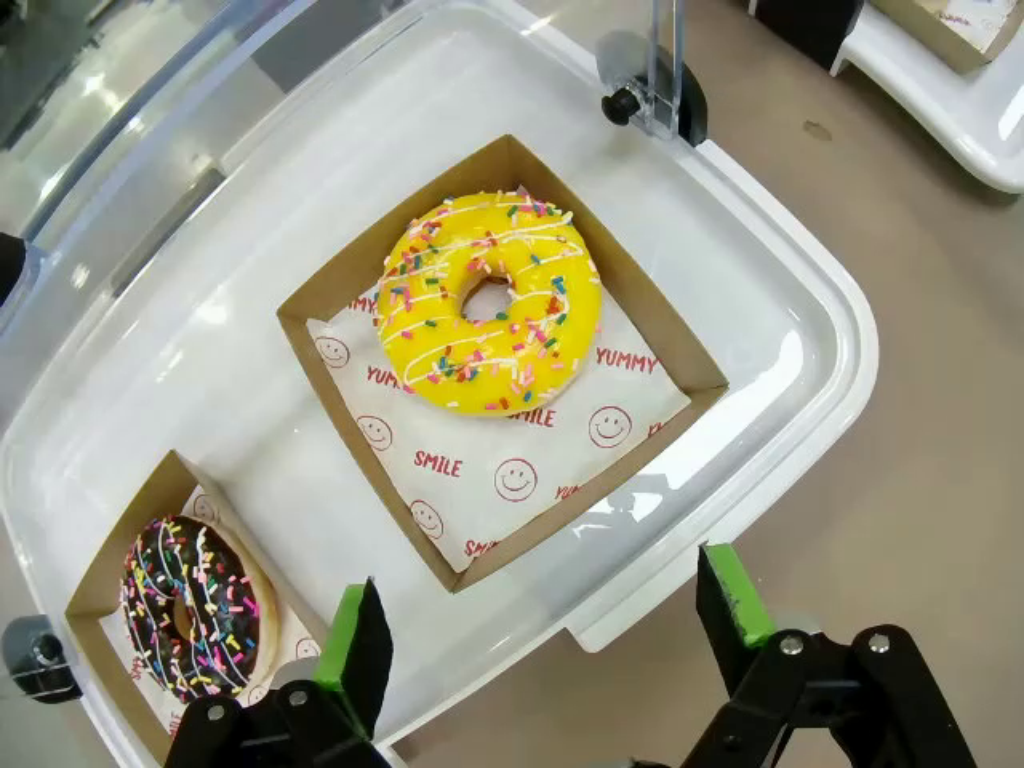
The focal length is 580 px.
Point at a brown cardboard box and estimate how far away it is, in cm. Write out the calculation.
Pixel: (503, 167)
Endpoints: (385, 216), (599, 500)
Size in pixels = √((599 - 385)² + (500 - 216)²) = 356 px
Real size ≈ 14.7 cm
Distance = focal length × real size / size in pixels = 580 × 14.7 / 356 = 23.9 cm
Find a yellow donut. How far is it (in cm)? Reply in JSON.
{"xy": [500, 367], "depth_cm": 21.3}
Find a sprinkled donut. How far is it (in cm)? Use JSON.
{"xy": [197, 604], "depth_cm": 21.6}
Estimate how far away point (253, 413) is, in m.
0.268
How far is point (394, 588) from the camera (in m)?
0.243
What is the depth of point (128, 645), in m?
0.260
